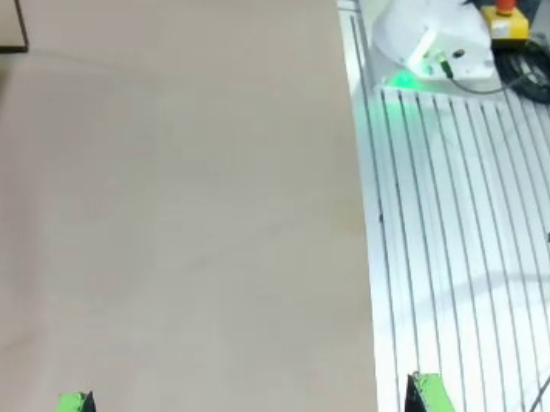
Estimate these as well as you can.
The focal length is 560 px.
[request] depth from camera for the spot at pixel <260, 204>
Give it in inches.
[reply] Approx. 23in.
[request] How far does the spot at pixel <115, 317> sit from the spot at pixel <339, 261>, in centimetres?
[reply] Approx. 22cm.
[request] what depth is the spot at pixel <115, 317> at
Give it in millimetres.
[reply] Approx. 487mm.
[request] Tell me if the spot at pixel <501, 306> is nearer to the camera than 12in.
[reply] No.
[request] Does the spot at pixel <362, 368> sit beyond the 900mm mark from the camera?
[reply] No.
